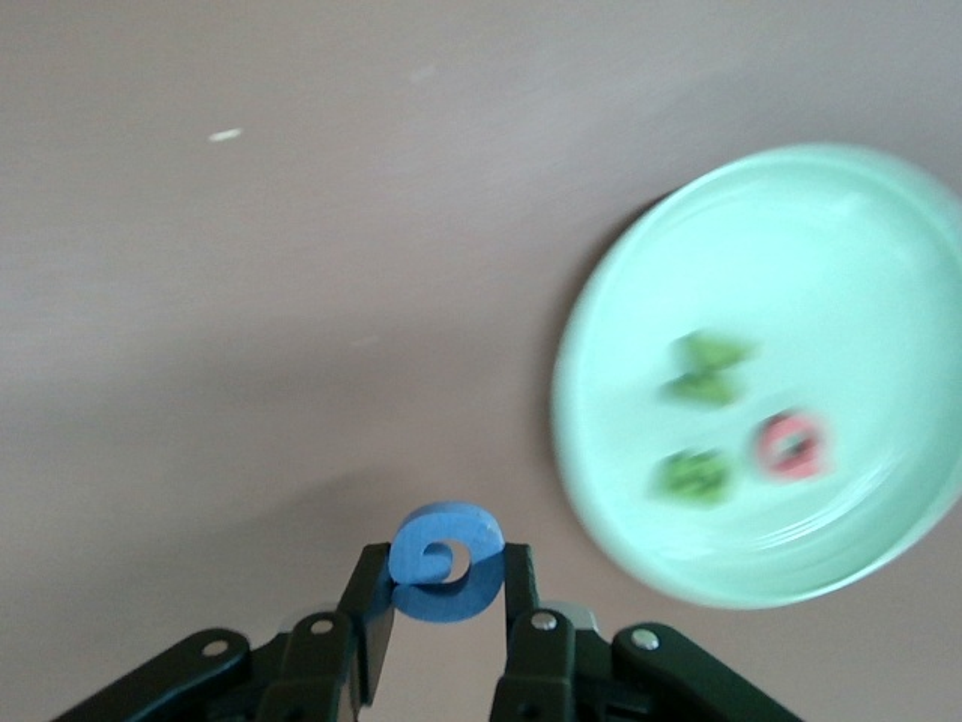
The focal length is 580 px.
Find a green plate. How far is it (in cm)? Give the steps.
Pixel: (813, 254)
Opposite edges: (757, 154), (757, 606)
Span in the image = 606 - 154 = 452 px
Real span ~ 19.7 cm
Distance = focal length * real span / span in the image = 580 * 19.7 / 452 = 25.3 cm
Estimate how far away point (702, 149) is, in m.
0.249
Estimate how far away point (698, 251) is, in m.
0.250
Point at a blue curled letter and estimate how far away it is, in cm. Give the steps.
Pixel: (418, 560)
Opposite edges: (446, 503), (446, 621)
Span in the image = 621 - 503 = 118 px
Real span ~ 3.1 cm
Distance = focal length * real span / span in the image = 580 * 3.1 / 118 = 15.2 cm
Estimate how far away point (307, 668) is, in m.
0.101
